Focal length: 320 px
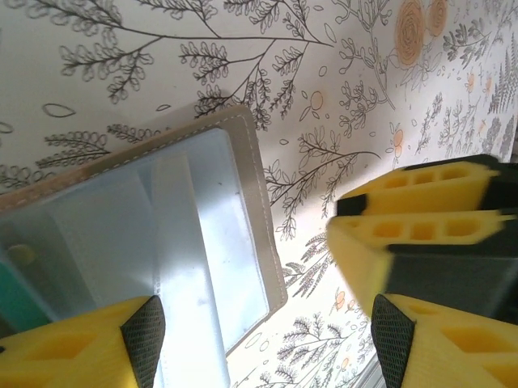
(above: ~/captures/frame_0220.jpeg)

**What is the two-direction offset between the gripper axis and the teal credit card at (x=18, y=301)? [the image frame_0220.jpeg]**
Slide 0.064 metres left and 0.012 metres up.

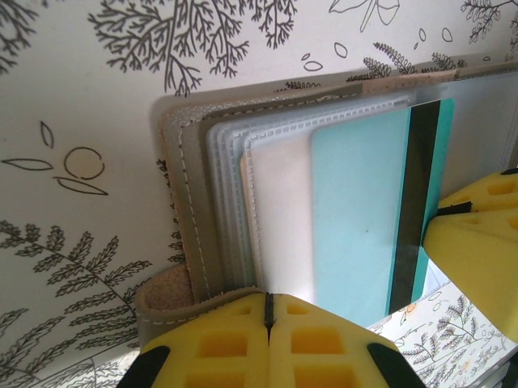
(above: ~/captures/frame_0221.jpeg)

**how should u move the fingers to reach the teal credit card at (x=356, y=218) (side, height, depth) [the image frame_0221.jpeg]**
Go 0.028 metres right, 0.022 metres up and 0.016 metres forward.

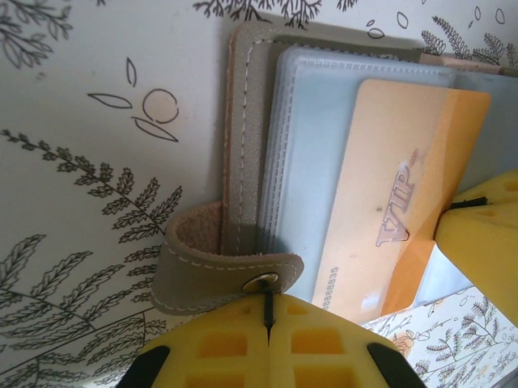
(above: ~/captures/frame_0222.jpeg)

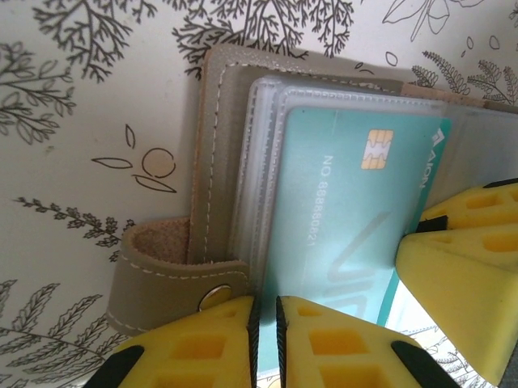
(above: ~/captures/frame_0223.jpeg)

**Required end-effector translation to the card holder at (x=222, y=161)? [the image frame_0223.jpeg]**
I'd say 0.011 metres left, 0.046 metres up and 0.002 metres forward.

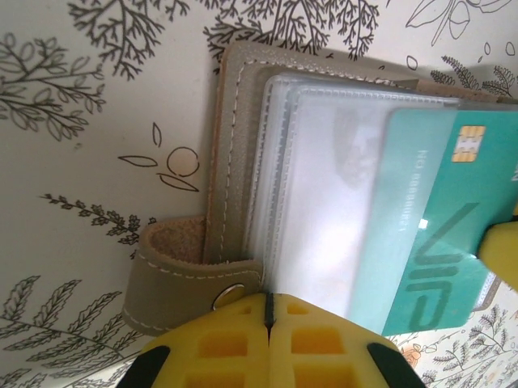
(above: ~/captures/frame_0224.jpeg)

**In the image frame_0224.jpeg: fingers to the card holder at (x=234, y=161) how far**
I'd put it at 0.047 metres.

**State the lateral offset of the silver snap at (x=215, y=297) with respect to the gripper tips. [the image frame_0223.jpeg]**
Maybe 0.013 metres left.

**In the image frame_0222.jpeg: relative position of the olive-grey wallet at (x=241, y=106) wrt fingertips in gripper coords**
Go 0.006 metres left, 0.059 metres up and 0.004 metres forward.

